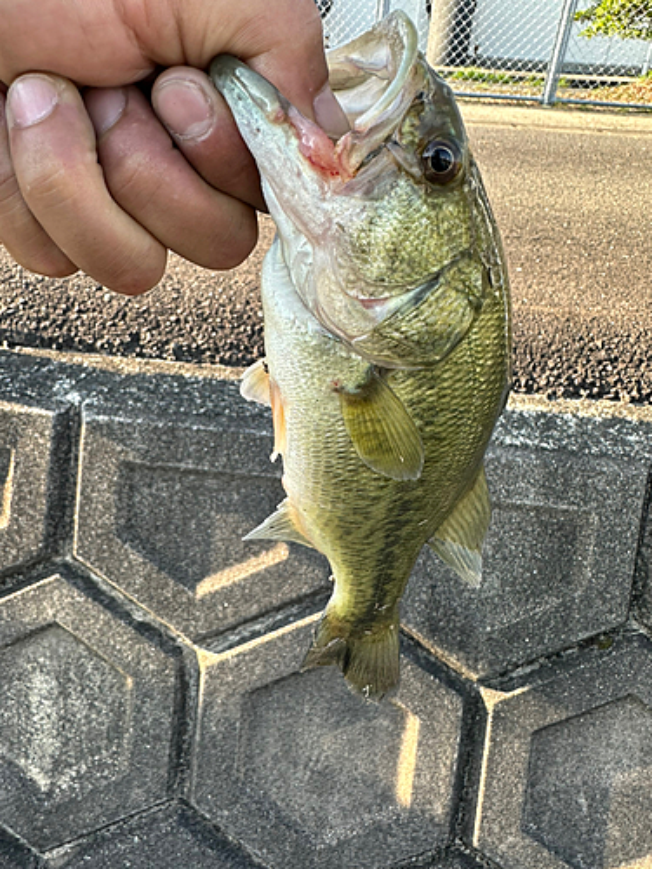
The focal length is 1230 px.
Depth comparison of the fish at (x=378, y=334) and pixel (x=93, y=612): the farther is pixel (x=93, y=612).
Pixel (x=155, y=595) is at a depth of 52.3cm.
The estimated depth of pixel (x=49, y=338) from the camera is 57.2cm.
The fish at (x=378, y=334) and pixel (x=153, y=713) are 21.4cm apart.
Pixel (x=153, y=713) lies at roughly 52.3cm from the camera.
